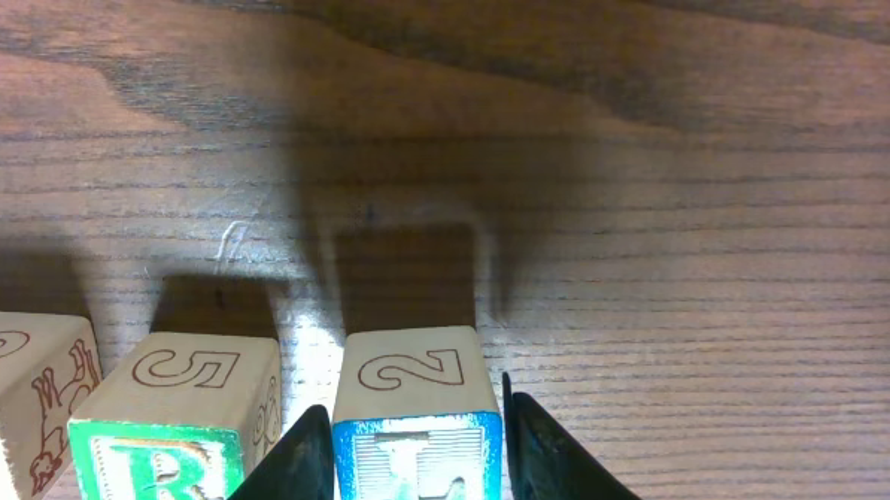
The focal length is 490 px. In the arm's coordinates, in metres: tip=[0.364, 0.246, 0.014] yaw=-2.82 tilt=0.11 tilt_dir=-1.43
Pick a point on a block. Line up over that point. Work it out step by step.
Block: at (418, 420)
Where the gripper would land: (407, 444)
Gap right in the image ~ 0.002 m
Gap up in the image ~ 0.012 m
Image right, in the arm's axes = (cos(yaw), sin(yaw)) = (cos(-2.82), sin(-2.82)) = (-0.949, -0.316)
Image up, in the arm's axes = (-sin(yaw), cos(yaw)) = (0.316, -0.949)
Move = gap right * image right + gap up * image up = 0.002 * (-0.949, -0.316) + 0.012 * (0.316, -0.949) = (0.002, -0.012) m
Target = tip + move = (0.364, 0.246) + (0.002, -0.012) = (0.366, 0.234) m
Distance to move = sqrt(0.002**2 + (-0.012)**2) = 0.012 m
Lined up already (within 0.02 m)? 0.012 < 0.02, so yes
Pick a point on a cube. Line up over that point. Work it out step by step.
Cube: at (176, 427)
Where the gripper would land: (407, 444)
Gap right in the image ~ -0.040 m
Gap up in the image ~ 0.011 m
Image right, in the arm's axes = (cos(yaw), sin(yaw)) = (cos(-2.82), sin(-2.82)) = (-0.949, -0.316)
Image up, in the arm's axes = (-sin(yaw), cos(yaw)) = (0.316, -0.949)
Move = gap right * image right + gap up * image up = -0.040 * (-0.949, -0.316) + 0.011 * (0.316, -0.949) = (0.041, 0.002) m
Target = tip + move = (0.364, 0.246) + (0.041, 0.002) = (0.405, 0.248) m
Distance to move = sqrt(0.041**2 + 0.002**2) = 0.041 m
Lined up already (within 0.02 m)? 0.041 >= 0.02, so no
